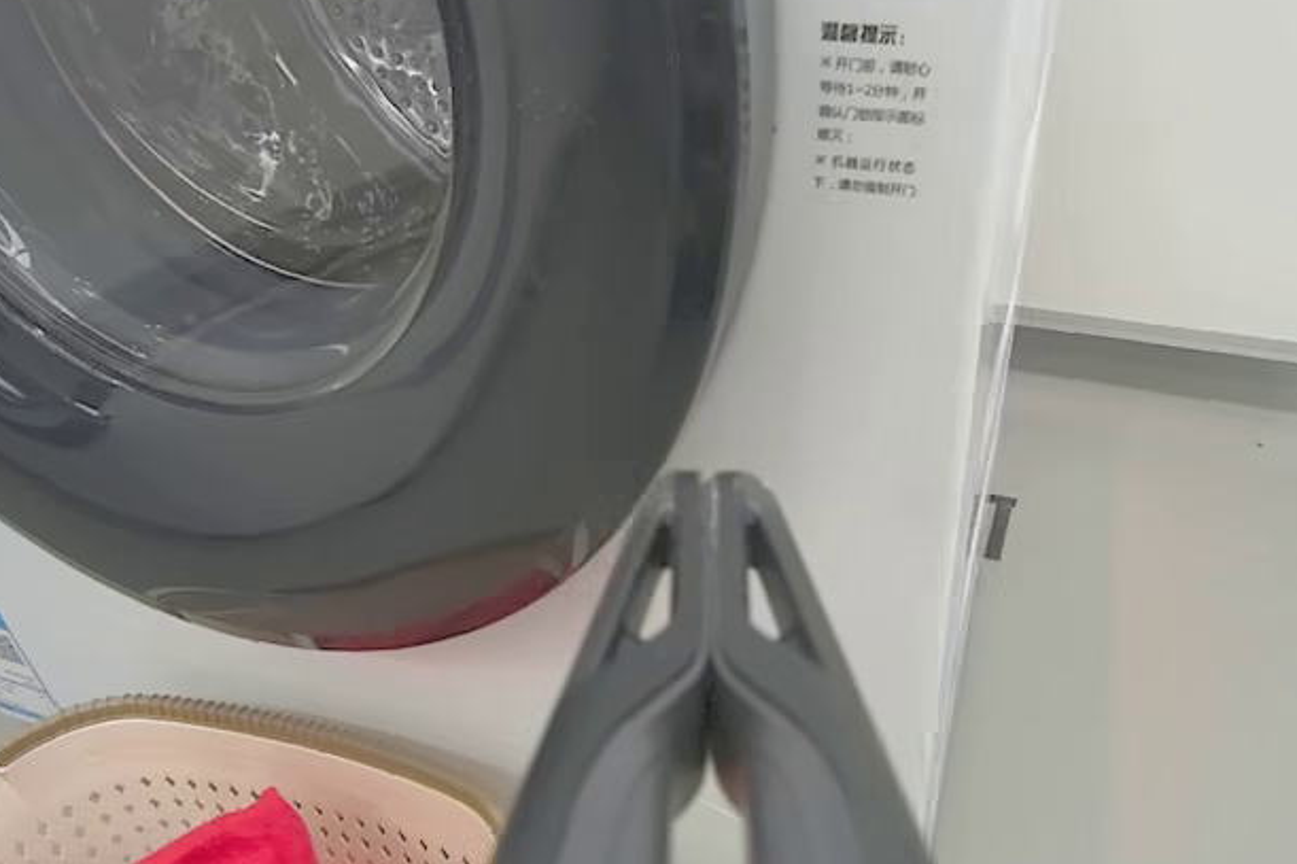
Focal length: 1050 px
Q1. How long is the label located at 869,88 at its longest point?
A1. 4.5 centimetres

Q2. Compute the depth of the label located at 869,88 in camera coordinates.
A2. 25.9 centimetres

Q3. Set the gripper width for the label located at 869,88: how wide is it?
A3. 2.9 centimetres

